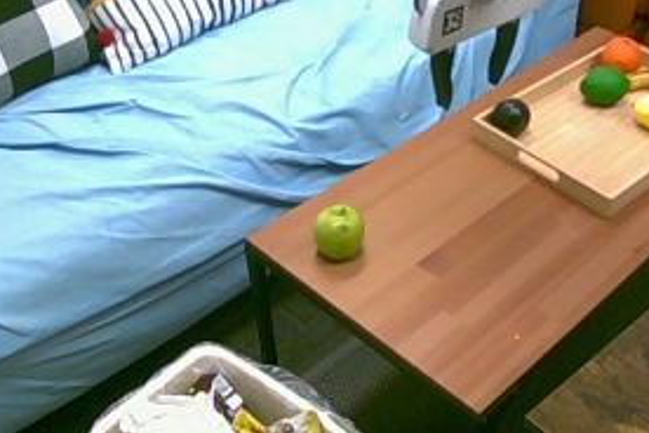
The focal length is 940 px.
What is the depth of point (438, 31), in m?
1.036
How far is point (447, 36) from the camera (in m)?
1.052
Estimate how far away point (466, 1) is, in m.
1.050
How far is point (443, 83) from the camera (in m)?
1.120
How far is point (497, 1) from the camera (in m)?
1.085
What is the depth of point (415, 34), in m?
1.047
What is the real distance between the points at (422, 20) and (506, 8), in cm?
12.5
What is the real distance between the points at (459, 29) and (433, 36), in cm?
4.1
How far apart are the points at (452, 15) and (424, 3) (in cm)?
4.0
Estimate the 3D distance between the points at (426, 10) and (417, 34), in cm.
3.3
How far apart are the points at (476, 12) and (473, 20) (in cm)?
0.9
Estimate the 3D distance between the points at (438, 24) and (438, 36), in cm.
1.6
